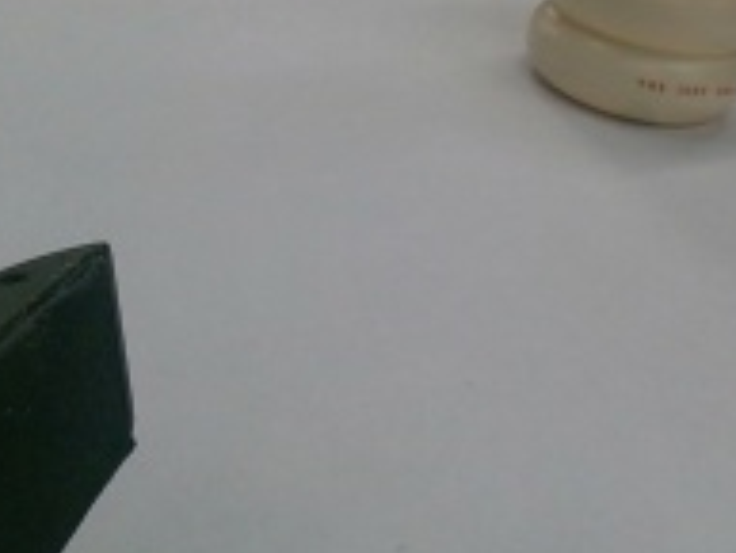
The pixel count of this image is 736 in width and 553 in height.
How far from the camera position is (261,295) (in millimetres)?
225

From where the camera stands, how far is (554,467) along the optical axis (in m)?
0.19

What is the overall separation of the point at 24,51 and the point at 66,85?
0.04 meters

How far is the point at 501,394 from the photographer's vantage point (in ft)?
0.67

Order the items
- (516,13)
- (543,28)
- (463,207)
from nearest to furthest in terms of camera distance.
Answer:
(463,207) < (543,28) < (516,13)

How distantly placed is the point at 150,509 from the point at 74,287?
0.10 m

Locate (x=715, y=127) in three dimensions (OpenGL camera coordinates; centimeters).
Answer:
(15.7, 6.7, -35.8)

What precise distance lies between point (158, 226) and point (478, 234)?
0.319 feet

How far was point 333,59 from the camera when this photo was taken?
0.36m

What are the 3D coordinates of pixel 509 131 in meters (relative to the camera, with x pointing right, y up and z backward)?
(0.057, 0.058, -0.328)

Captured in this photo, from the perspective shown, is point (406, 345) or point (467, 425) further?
point (406, 345)

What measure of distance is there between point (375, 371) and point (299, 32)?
0.749 ft

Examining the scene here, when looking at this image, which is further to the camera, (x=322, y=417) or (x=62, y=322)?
(x=322, y=417)

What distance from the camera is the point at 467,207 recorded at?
274 millimetres

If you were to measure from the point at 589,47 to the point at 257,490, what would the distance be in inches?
9.70

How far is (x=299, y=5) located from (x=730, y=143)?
0.22 m

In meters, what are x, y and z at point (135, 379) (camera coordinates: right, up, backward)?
(-0.053, -0.024, -0.195)

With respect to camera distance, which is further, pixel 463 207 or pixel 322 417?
pixel 463 207

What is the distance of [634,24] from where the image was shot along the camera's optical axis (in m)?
0.33

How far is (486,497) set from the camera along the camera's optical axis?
178 millimetres

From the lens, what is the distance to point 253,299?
22.3 cm

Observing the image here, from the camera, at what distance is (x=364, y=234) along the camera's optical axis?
25.4 cm

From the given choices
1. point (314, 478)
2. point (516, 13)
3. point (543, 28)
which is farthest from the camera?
point (516, 13)
